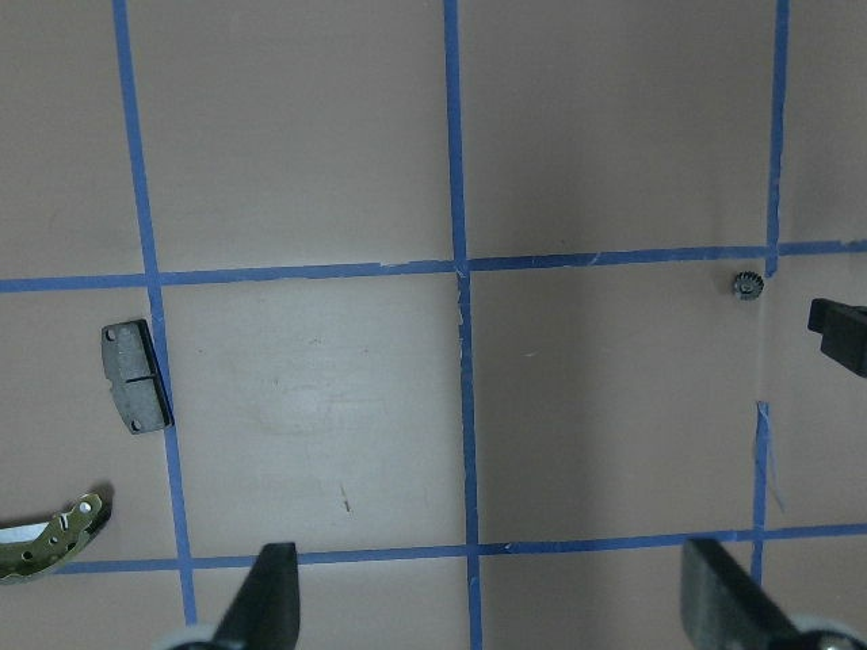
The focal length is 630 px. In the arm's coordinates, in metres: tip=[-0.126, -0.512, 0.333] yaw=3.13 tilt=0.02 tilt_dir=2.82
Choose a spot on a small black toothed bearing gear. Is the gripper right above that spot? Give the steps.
Small black toothed bearing gear: at (748, 285)
Where the gripper would land: (447, 349)
Gap right in the image ≈ 0.234 m
Gap up in the image ≈ 0.046 m
Image right, in the arm's axes = (cos(yaw), sin(yaw)) = (cos(3.13), sin(3.13)) = (-1.000, 0.012)
Image up, in the arm's axes = (-sin(yaw), cos(yaw)) = (-0.012, -1.000)
Move = gap right × image right + gap up × image up = 0.234 × (-1.000, 0.012) + 0.046 × (-0.012, -1.000) = (-0.235, -0.043) m
New position = tip + move = (-0.126, -0.512) + (-0.235, -0.043) = (-0.361, -0.555) m
Distance to move = √((-0.235)² + (-0.043)²) = 0.239 m
Lined up (within 0.02 m)? 0.239 ≥ 0.02, so no
